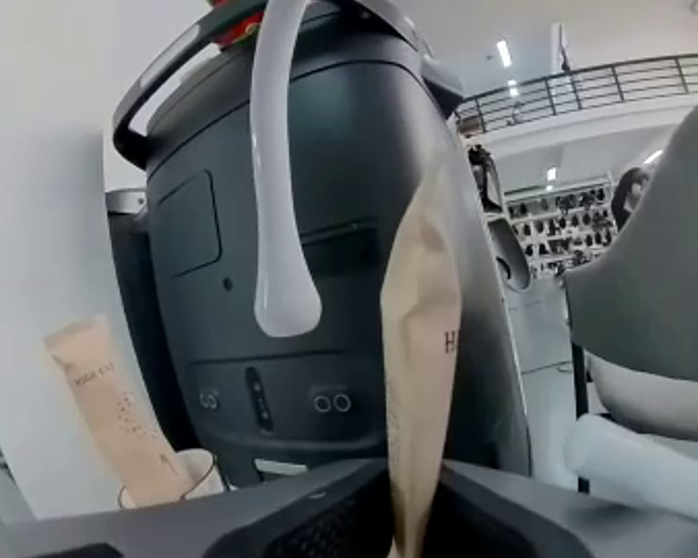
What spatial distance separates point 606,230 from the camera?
4187mm

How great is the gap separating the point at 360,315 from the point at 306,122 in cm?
21.9

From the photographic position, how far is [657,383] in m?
0.25

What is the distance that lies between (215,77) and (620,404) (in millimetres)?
737

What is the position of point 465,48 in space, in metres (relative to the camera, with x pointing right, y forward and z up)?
(1.914, 4.724, 4.235)

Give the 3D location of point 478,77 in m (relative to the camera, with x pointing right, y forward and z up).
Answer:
(2.218, 4.935, 3.794)

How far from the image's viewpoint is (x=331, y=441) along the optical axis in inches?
13.72

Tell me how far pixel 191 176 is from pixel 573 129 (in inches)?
225.10

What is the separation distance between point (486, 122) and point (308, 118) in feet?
19.22

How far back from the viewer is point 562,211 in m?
4.76

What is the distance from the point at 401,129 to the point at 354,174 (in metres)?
0.07

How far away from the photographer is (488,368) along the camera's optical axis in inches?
13.14

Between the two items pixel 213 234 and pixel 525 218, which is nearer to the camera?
pixel 213 234

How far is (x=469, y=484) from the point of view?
76 mm

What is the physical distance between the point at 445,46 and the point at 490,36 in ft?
2.76

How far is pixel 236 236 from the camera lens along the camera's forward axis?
0.38 metres

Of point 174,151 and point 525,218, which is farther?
point 525,218

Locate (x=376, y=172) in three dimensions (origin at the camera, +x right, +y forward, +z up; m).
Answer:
(0.026, 0.315, 0.110)

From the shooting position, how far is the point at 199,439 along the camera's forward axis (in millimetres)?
491

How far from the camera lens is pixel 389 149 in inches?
12.45

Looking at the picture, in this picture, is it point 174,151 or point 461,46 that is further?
point 461,46

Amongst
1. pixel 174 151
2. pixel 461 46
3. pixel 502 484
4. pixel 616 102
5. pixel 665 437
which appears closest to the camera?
pixel 502 484

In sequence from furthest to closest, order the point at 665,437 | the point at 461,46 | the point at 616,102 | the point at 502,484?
the point at 461,46 → the point at 616,102 → the point at 665,437 → the point at 502,484
